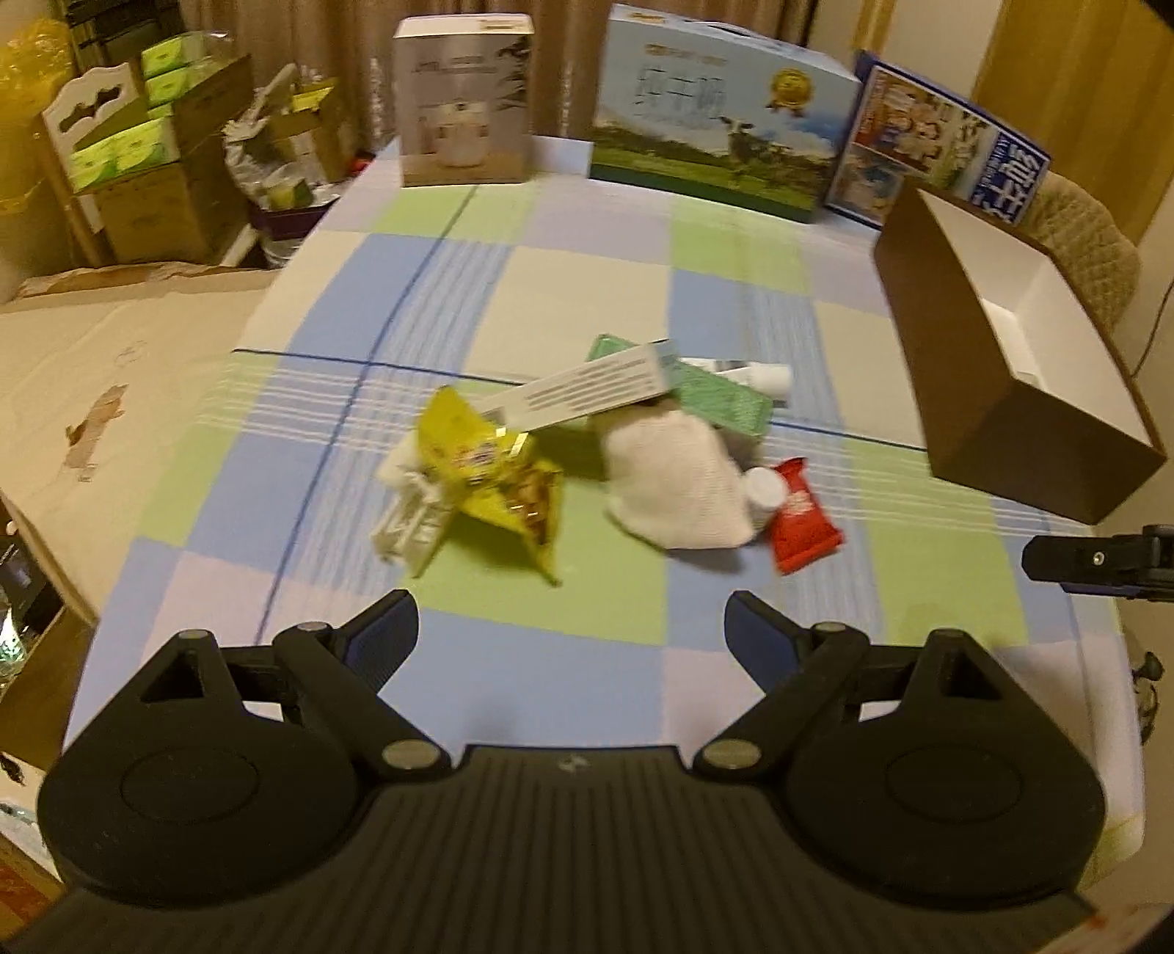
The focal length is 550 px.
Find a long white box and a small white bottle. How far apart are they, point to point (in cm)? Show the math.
Long white box: at (588, 386), depth ≈ 28.6 cm
Small white bottle: at (764, 492), depth ≈ 29.0 cm
Offset across the image ≈ 11.3 cm
Depth offset = 29.0 - 28.6 = 0.4 cm
Total distance = √(offset across the image² + depth offset²) = √(11.3² + 0.4²) = 11.3 cm
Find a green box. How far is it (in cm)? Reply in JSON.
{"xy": [716, 393], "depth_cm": 31.6}
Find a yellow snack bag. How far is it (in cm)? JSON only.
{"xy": [490, 481], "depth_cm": 26.9}
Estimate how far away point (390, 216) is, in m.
0.494
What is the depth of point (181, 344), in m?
0.740
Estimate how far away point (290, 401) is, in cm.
35.3
